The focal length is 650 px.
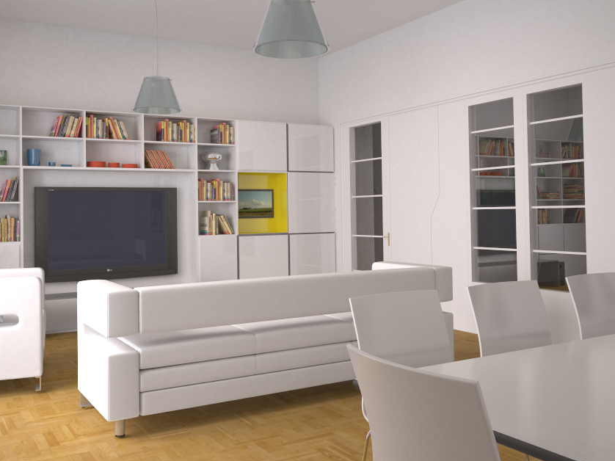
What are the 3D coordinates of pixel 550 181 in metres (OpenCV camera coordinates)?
(2.24, -0.45, 6.02)

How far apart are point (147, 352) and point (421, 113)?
4.73 m

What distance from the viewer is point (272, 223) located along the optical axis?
8846mm

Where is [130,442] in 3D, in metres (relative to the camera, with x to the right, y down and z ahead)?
(-1.00, 1.19, 3.73)

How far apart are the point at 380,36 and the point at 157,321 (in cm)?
544

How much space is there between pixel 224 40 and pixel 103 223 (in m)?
2.77

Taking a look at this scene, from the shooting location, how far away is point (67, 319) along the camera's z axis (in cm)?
750

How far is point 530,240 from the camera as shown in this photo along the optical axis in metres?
6.19

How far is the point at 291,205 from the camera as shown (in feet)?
28.4

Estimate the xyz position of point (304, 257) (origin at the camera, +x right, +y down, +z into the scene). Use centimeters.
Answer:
(-4, 36, 877)

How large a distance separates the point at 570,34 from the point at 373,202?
4.36m

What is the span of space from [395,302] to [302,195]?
19.5 ft

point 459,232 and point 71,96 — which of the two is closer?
point 459,232

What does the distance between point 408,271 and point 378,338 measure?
2.11 m

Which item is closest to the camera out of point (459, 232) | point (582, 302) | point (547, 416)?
point (547, 416)

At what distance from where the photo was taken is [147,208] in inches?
310

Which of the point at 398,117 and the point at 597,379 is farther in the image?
the point at 398,117

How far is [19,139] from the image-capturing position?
6.98 meters

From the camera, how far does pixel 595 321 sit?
11.3ft

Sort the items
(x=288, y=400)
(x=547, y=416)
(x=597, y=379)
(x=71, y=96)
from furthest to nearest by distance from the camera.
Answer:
(x=71, y=96) > (x=288, y=400) > (x=597, y=379) > (x=547, y=416)

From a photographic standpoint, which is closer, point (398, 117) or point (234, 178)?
point (398, 117)

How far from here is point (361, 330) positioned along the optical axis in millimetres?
2689

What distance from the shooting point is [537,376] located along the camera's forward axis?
7.28 ft
